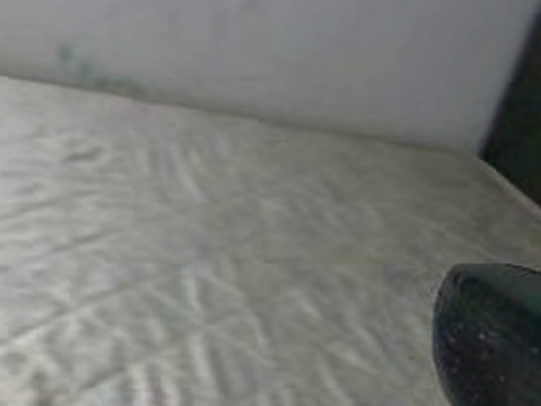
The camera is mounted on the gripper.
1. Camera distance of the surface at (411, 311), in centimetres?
approximately 98 cm
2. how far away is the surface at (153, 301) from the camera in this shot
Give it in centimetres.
approximately 83 cm
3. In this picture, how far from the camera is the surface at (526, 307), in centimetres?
approximately 9 cm
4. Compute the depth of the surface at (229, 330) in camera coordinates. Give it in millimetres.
approximately 821 mm
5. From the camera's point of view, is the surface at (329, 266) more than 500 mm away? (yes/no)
yes
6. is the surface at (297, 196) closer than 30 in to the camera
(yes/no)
no
